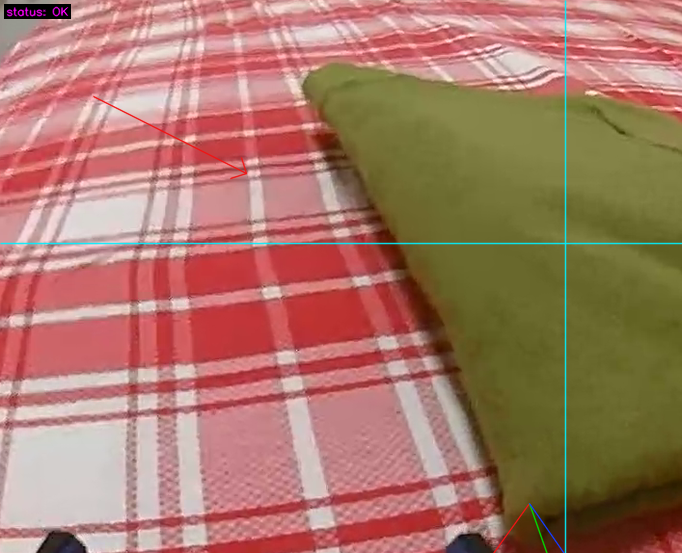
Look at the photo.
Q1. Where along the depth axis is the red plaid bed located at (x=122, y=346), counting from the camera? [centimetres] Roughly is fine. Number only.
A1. 23

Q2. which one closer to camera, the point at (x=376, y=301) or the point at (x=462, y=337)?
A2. point at (x=462, y=337)

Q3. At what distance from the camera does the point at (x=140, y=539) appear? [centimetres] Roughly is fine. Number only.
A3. 16

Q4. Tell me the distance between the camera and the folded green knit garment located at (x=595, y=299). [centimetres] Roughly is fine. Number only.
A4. 19

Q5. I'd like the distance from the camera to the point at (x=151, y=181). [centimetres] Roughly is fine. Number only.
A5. 34

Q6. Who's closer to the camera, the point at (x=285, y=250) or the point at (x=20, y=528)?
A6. point at (x=20, y=528)

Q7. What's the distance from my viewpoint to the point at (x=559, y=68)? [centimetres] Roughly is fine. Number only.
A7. 51

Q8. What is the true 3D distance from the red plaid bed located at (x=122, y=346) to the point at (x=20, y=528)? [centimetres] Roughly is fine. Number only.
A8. 9

